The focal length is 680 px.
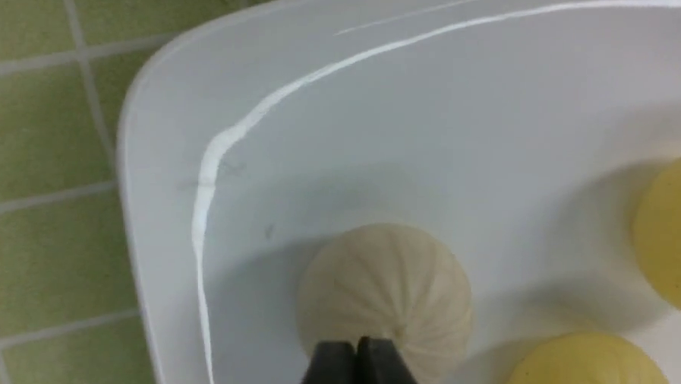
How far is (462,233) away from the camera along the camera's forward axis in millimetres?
222

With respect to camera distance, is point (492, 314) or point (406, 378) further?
point (492, 314)

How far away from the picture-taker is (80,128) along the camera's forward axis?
8.00 inches

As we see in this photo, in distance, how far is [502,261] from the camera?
0.226 meters

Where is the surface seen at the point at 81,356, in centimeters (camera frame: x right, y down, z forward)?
(-8.1, 5.1, 21.1)

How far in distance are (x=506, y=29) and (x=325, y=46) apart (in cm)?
5.6

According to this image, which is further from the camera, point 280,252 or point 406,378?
point 280,252

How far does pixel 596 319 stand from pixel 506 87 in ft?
0.283

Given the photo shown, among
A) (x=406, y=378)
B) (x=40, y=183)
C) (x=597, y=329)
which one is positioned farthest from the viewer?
(x=597, y=329)

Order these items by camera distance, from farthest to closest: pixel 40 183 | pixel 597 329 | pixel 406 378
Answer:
pixel 597 329 → pixel 40 183 → pixel 406 378

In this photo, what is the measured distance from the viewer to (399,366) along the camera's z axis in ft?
0.336

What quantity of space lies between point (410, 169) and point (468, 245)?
3.2cm

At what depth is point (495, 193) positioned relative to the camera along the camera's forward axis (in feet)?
0.729

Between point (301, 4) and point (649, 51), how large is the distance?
11.3 cm

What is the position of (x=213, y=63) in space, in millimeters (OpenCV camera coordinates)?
(-36, -36, 194)

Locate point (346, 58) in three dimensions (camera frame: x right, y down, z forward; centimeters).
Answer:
(0.2, -3.9, 20.3)

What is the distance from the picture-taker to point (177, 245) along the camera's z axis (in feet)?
0.670

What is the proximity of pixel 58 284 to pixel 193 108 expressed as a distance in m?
0.069

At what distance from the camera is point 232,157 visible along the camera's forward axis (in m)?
0.203

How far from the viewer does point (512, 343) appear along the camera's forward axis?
231 millimetres

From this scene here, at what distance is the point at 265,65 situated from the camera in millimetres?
198

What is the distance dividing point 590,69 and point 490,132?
37mm
